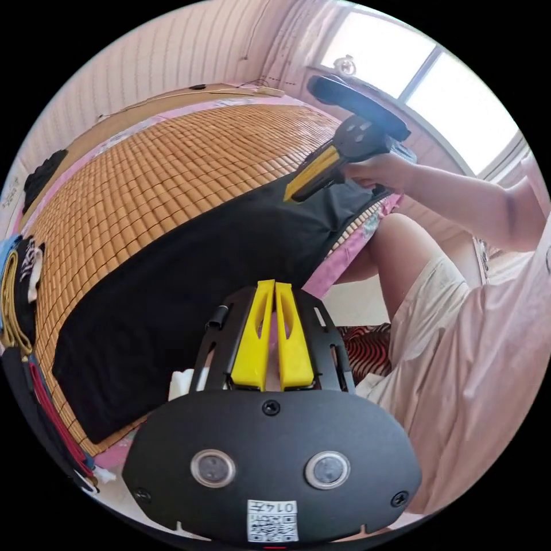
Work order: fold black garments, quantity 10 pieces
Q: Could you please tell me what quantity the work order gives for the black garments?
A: 10 pieces
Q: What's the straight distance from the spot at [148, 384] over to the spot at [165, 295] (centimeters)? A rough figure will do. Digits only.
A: 14
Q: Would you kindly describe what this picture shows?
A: A fisheye view shows a seated person holding a gripper with yellow jaws over a black garment on a tan woven mat, with another yellow-jawed gripper in the foreground and a bright window behind.
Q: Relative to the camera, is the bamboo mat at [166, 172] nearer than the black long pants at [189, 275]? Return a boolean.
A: false
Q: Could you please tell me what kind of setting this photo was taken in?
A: It was taken indoors, in a room with a bed-like surface covered by a tan woven mat.
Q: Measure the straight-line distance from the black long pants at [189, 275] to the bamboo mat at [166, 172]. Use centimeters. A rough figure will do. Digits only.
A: 30
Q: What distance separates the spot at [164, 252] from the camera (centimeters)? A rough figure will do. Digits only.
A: 22
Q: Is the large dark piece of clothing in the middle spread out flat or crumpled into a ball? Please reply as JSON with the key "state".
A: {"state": "spread out flat"}
